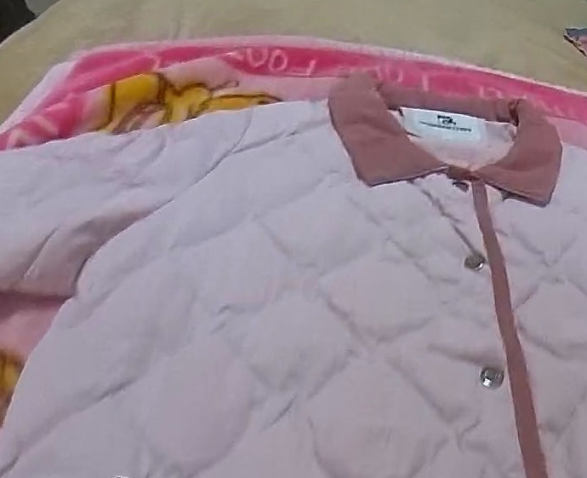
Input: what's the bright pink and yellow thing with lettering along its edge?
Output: a cartoon blanket
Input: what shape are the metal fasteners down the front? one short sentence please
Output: they're round.
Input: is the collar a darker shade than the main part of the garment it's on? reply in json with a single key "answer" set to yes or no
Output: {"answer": "yes"}
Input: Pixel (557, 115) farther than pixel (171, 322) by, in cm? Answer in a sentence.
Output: Compared with pixel (171, 322), pixel (557, 115) is farther from the lens by 31.0 centimetres.
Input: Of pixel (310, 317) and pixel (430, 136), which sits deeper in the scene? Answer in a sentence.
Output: Ranking pixel (310, 317) and pixel (430, 136) by depth, the farther comes out as pixel (430, 136).
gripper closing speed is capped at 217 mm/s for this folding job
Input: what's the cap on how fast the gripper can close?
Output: 217 mm/s
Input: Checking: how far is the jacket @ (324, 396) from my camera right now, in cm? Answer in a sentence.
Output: The camera's distance to the jacket @ (324, 396) comes out to 27.5 centimetres.
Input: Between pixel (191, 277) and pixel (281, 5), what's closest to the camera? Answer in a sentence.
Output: Comparing pixel (191, 277) with pixel (281, 5), the nearer to the camera is pixel (191, 277).
